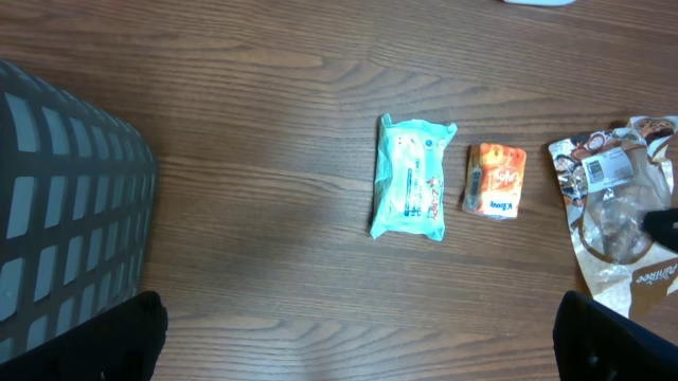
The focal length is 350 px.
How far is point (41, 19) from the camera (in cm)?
33.0
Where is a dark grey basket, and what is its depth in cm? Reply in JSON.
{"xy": [78, 164], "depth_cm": 17.8}
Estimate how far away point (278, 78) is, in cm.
35.8
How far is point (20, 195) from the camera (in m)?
0.140
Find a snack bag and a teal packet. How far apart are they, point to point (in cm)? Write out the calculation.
Snack bag: at (495, 174), depth ~ 35.4 cm
Teal packet: at (415, 139), depth ~ 35.3 cm
Gap across the image ~ 9.0 cm
Depth gap = 35.4 - 35.3 = 0.1 cm
Total distance = sqrt(gap across the image**2 + depth gap**2) = sqrt(9.0**2 + 0.1**2) = 9.0 cm
